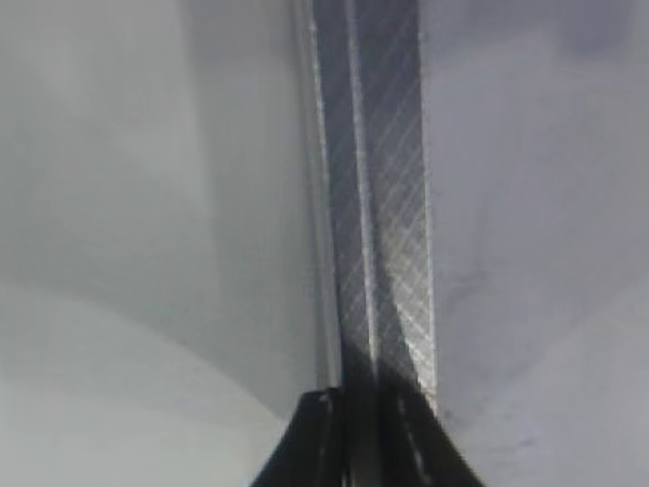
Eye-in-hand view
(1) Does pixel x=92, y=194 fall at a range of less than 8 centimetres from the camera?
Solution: No
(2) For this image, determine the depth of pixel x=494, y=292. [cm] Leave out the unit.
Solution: 11.7
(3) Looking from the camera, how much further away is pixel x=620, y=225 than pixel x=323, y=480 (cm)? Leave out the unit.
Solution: 2.8
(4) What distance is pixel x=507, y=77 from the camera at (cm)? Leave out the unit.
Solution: 10.6
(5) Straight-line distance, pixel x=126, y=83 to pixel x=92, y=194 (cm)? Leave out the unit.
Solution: 1.7
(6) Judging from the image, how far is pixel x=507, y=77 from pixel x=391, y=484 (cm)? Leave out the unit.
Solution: 6.0
